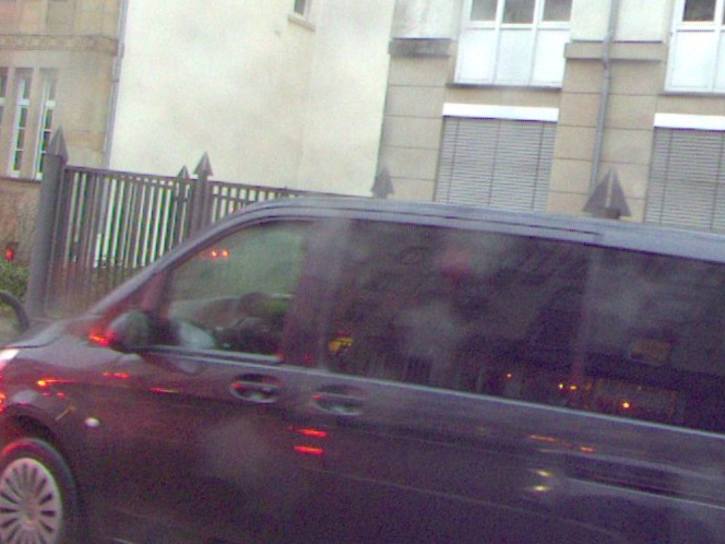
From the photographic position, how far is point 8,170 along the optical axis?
81.5 feet

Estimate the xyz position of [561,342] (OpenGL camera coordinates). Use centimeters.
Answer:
(69, -24, -368)

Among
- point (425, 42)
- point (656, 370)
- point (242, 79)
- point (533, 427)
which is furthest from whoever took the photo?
point (242, 79)

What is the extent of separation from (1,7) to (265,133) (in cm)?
590

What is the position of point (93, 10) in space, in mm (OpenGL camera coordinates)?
(-5171, 4995, -23259)

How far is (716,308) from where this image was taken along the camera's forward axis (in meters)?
3.20

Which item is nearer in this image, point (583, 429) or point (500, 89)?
point (583, 429)

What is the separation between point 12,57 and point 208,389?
2192 cm

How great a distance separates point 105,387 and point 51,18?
20.6m

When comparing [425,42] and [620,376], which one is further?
[425,42]

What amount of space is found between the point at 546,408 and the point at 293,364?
1.19m

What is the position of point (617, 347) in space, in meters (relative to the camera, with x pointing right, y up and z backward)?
(0.84, -0.24, -3.49)

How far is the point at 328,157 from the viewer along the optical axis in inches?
1066

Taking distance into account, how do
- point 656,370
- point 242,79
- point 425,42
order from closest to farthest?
point 656,370 → point 425,42 → point 242,79

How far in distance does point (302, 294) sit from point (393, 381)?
2.05 ft

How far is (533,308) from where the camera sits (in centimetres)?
371

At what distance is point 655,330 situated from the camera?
11.0 feet

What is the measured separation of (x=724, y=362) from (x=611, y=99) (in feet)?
42.3

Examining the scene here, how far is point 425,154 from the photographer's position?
17676mm

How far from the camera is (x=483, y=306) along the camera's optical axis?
3883 millimetres

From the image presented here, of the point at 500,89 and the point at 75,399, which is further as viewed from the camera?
the point at 500,89

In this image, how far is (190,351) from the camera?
485cm

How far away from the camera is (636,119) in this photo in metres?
15.3
